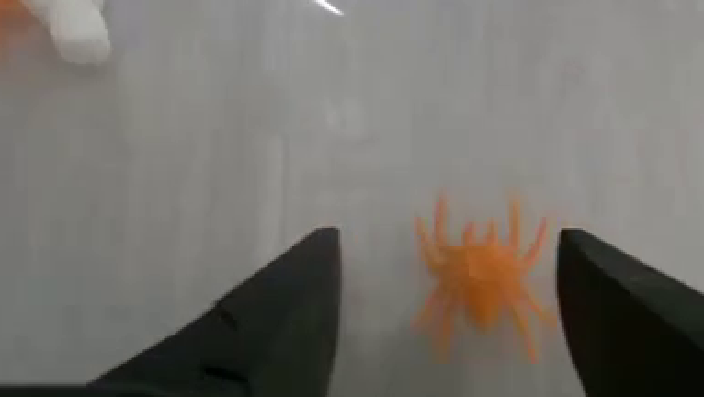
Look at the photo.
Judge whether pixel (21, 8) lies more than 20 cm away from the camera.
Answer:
No.
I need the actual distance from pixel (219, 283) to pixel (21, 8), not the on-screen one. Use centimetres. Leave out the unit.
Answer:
7.9
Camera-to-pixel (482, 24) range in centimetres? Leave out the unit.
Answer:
13.7
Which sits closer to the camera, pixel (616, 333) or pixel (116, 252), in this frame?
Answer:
pixel (616, 333)
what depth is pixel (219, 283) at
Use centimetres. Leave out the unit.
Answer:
12.0
